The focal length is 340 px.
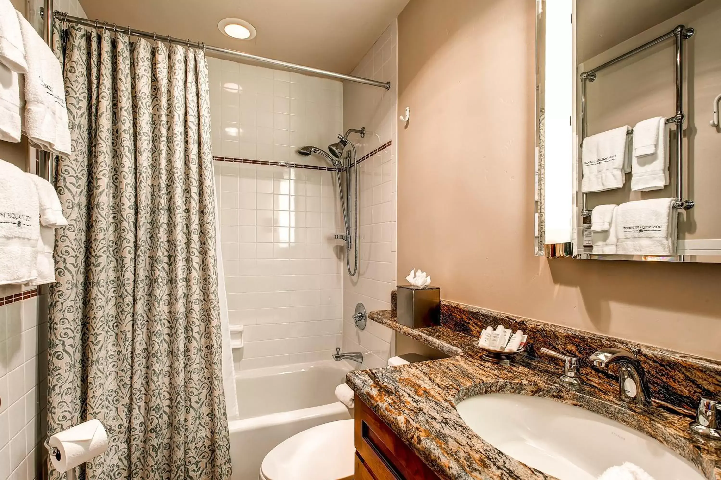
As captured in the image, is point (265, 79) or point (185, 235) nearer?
point (185, 235)

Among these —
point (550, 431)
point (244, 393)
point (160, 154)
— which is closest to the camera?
point (550, 431)

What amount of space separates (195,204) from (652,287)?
1622mm

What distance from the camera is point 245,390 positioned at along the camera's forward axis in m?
2.27

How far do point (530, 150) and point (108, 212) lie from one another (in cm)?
163

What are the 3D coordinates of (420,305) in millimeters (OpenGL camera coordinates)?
(247, -273, -1398)

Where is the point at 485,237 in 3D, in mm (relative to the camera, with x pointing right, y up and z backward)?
(472, 11, -1280)

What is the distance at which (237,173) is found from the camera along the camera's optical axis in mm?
2377

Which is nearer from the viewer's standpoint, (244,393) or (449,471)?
(449,471)

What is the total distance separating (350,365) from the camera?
2457mm

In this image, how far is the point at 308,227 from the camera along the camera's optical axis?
2.58 meters

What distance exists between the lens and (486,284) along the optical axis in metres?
1.27

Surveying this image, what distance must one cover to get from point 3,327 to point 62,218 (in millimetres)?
365

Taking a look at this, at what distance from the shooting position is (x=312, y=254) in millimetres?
2596

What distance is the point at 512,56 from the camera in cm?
117

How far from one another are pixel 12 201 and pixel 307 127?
1.95 meters

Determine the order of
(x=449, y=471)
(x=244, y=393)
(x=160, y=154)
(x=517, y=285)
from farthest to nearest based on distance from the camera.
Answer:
1. (x=244, y=393)
2. (x=160, y=154)
3. (x=517, y=285)
4. (x=449, y=471)

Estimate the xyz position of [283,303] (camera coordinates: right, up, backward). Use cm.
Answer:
(-57, -47, -250)

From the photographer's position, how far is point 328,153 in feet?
8.40

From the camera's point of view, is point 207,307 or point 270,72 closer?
point 207,307

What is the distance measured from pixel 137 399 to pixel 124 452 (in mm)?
220

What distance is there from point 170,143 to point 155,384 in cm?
106

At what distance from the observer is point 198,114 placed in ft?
5.18
